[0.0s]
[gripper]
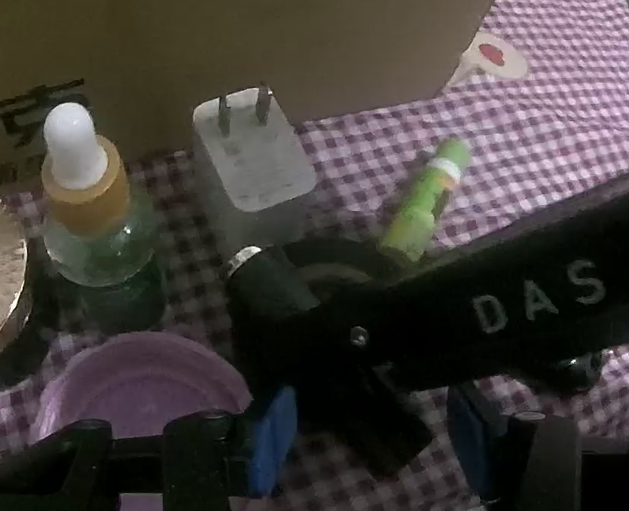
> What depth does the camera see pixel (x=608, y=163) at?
248 mm
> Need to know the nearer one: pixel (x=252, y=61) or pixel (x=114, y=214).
pixel (x=114, y=214)
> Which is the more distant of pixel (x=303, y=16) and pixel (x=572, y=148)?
pixel (x=572, y=148)
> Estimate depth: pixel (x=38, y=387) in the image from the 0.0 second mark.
162 mm
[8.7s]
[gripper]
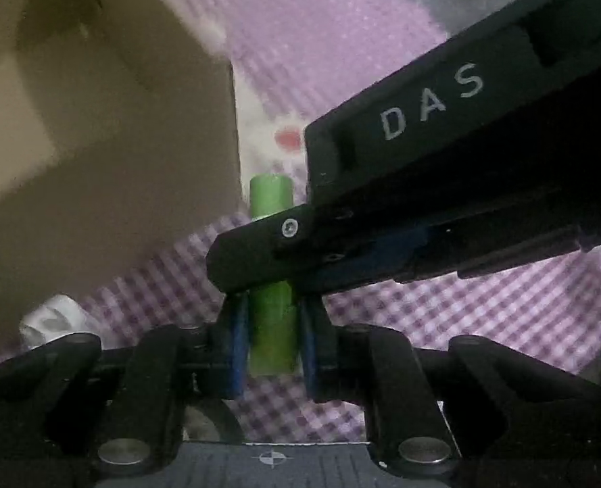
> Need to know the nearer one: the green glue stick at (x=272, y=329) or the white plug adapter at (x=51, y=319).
the green glue stick
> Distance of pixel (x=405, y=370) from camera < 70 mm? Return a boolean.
false
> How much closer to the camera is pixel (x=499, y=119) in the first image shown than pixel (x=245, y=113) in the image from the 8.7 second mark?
53 mm
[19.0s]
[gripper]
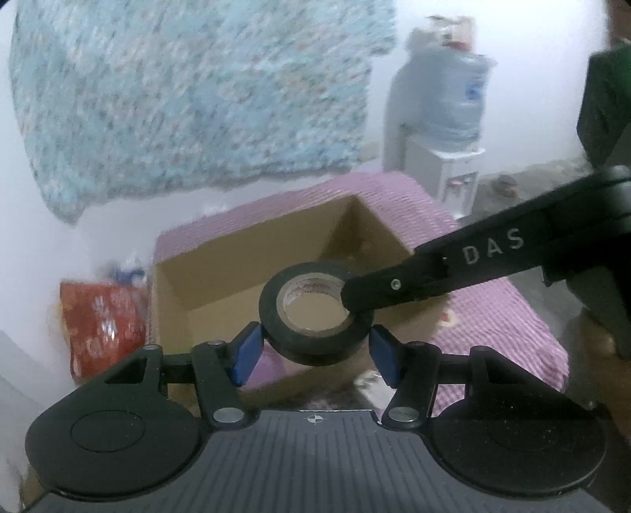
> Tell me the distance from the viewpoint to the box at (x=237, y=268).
415 mm
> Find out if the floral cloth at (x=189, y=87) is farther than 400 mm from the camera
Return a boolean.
true
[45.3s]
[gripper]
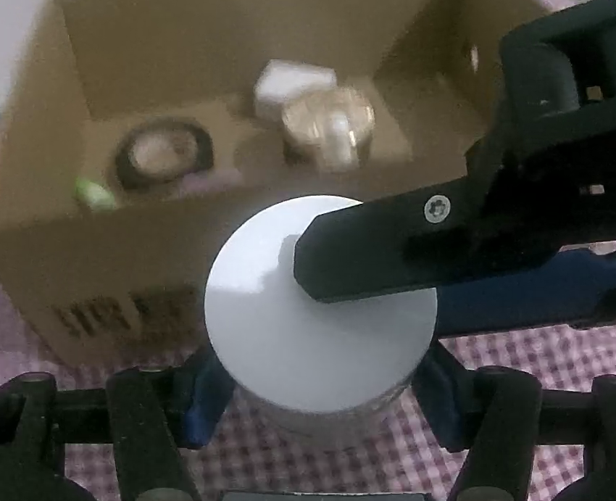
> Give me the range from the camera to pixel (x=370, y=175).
196 mm
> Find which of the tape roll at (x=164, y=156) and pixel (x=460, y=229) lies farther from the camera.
the tape roll at (x=164, y=156)
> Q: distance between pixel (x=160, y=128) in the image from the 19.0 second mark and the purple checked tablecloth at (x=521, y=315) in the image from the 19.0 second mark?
1032 mm
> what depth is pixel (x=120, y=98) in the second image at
295 mm
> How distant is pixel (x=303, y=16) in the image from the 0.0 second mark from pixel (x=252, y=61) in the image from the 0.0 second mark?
22 mm
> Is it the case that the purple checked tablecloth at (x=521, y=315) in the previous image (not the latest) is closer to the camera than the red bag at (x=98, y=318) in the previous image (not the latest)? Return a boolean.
true
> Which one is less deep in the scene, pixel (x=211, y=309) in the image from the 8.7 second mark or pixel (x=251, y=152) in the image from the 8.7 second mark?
pixel (x=211, y=309) in the image from the 8.7 second mark
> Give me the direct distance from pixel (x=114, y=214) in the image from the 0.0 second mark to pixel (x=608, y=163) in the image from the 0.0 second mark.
226 mm
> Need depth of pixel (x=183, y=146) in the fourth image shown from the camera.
339 mm
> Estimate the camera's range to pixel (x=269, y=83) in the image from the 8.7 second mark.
309 mm
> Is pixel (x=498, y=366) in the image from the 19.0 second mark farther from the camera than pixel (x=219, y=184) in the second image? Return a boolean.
false
